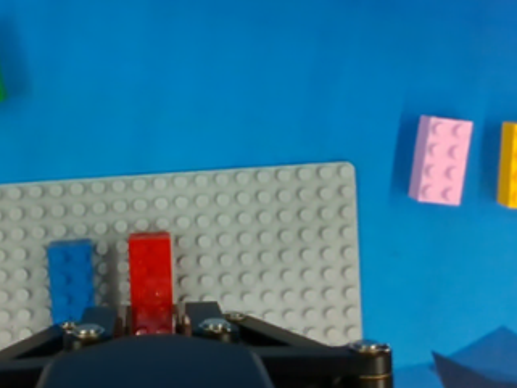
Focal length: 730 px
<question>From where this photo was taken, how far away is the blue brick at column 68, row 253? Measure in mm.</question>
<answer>270 millimetres</answer>
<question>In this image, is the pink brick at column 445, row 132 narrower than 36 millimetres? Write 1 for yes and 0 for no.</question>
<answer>1</answer>
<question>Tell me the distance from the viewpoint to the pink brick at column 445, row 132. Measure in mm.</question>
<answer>274 millimetres</answer>
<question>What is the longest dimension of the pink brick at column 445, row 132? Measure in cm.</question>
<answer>3.2 centimetres</answer>
